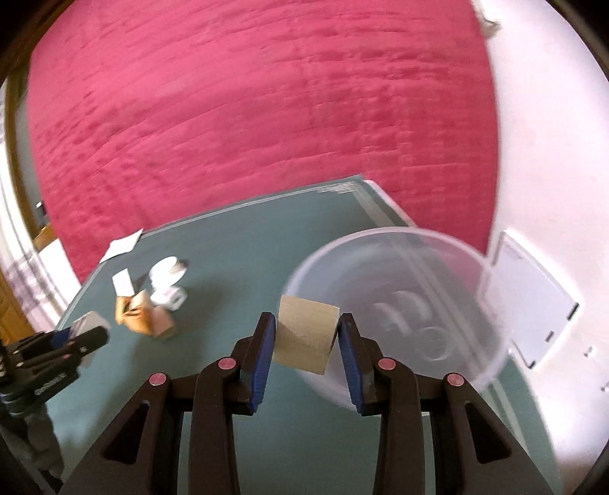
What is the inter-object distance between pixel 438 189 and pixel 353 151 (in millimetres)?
276

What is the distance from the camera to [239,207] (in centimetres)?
54.6

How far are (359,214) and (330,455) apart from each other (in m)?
0.363

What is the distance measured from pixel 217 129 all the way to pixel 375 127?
15.37 inches

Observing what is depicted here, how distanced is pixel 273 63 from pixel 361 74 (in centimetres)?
21.0

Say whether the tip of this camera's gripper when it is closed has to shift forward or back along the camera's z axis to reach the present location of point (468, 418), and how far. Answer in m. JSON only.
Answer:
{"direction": "back", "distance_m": 0.080}

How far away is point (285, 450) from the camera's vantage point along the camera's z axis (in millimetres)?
133

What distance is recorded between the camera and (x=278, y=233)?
406 millimetres

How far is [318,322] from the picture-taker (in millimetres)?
111

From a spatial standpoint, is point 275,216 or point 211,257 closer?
point 211,257

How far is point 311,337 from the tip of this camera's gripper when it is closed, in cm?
1.8

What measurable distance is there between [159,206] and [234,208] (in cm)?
24.6

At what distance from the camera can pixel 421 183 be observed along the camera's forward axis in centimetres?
56.9

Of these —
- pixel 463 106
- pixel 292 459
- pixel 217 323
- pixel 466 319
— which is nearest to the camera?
pixel 292 459

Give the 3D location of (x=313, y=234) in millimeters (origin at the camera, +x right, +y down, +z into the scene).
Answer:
(13, -37, 378)

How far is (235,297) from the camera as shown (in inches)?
11.43

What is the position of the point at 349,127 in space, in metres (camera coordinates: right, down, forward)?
(0.108, -0.314, 0.500)

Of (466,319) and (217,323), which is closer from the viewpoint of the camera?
(466,319)

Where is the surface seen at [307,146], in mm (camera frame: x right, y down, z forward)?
(7, -268, 524)

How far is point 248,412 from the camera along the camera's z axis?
6.7 cm

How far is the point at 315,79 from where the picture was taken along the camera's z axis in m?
0.430

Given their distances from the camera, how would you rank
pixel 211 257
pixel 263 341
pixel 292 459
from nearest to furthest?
pixel 263 341 → pixel 292 459 → pixel 211 257

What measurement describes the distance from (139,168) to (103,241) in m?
0.319

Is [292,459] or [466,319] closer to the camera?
[292,459]

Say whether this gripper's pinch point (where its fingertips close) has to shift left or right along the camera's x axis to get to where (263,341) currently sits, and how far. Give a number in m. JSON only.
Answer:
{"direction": "left", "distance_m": 0.019}

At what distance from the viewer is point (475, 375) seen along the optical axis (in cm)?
14.1

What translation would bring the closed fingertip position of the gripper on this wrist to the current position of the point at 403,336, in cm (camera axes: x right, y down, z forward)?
(9.2, 3.8, 6.9)
